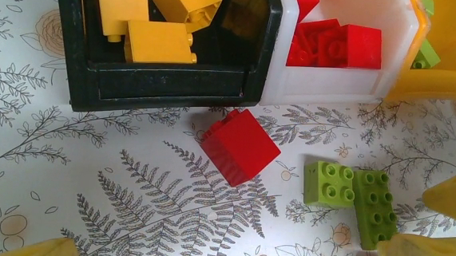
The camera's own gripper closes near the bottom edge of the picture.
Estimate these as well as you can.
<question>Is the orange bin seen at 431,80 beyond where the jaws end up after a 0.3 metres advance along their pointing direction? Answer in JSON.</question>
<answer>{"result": false}</answer>
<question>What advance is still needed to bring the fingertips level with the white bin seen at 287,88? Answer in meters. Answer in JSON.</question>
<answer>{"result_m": 0.14}</answer>
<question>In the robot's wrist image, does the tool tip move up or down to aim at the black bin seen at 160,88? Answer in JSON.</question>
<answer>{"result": "up"}</answer>
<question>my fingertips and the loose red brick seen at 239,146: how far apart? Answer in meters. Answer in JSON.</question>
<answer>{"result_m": 0.11}</answer>
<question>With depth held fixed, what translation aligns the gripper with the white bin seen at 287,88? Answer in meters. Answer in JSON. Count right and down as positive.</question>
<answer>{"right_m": 0.04, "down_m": -0.01}</answer>
